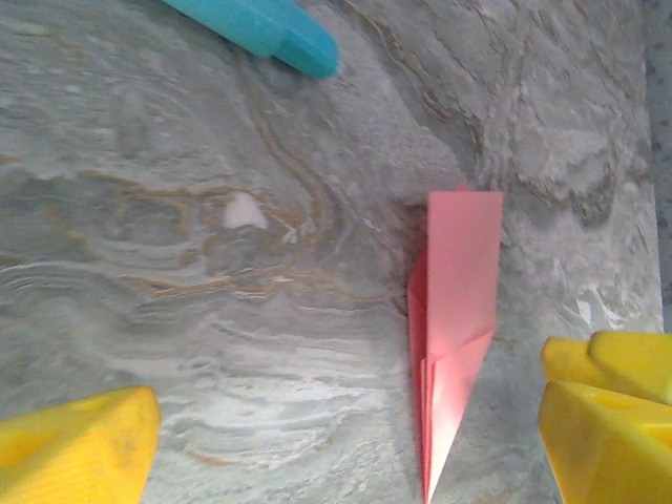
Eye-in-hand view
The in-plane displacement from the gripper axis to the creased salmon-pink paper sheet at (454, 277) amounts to 3 inches to the right and 2 inches down.
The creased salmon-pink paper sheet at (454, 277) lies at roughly 10 inches from the camera.
